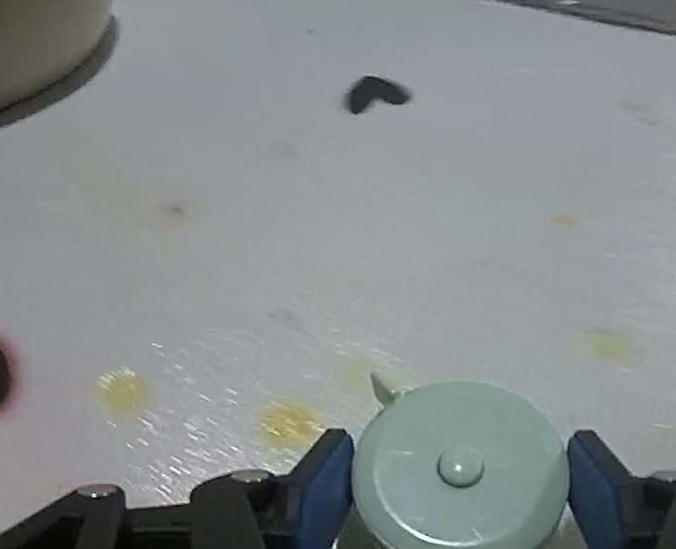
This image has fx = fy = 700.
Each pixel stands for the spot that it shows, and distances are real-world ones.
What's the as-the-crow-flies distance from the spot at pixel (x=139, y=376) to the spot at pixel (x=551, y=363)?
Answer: 12.7 centimetres
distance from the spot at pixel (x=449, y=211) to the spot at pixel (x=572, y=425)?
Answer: 9.5 centimetres
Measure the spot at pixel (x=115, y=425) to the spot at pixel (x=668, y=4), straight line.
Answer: 101.8 centimetres
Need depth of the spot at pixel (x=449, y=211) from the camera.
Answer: 25.4 centimetres
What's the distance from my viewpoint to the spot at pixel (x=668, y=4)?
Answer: 91.5 centimetres
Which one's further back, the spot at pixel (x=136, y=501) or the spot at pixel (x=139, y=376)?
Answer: the spot at pixel (x=139, y=376)
